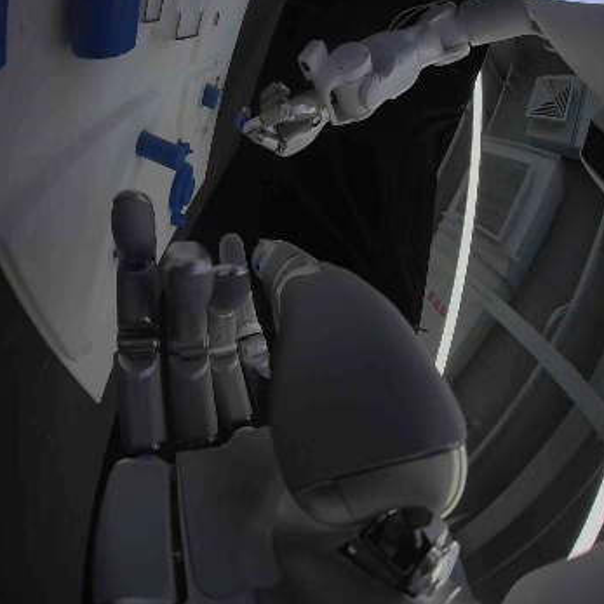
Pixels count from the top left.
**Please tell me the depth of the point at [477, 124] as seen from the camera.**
About 149.3 cm.

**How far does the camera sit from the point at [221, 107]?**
About 39.9 cm.

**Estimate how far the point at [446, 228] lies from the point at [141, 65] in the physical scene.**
About 286.2 cm.

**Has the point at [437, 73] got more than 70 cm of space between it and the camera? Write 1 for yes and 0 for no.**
1

